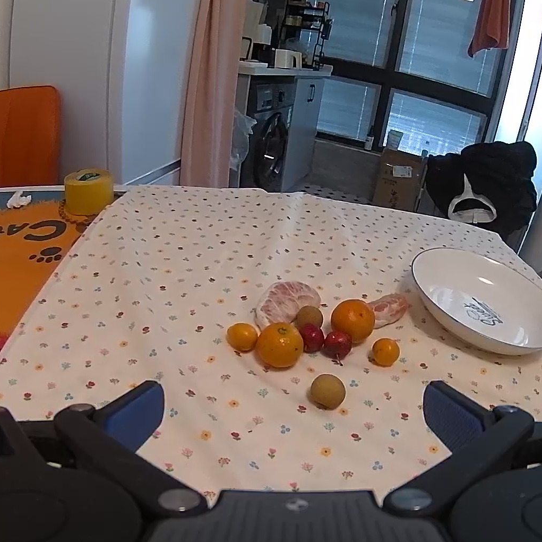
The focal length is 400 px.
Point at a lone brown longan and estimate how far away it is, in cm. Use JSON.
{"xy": [327, 391], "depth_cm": 29.9}
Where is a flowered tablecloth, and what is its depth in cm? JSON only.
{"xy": [204, 255], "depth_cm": 47.1}
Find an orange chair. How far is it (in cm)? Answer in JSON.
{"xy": [2, 132], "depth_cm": 85.8}
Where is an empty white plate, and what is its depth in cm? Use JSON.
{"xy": [448, 276], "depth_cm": 49.4}
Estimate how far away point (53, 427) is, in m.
0.081
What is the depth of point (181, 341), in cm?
34.5
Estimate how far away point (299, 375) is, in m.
0.333
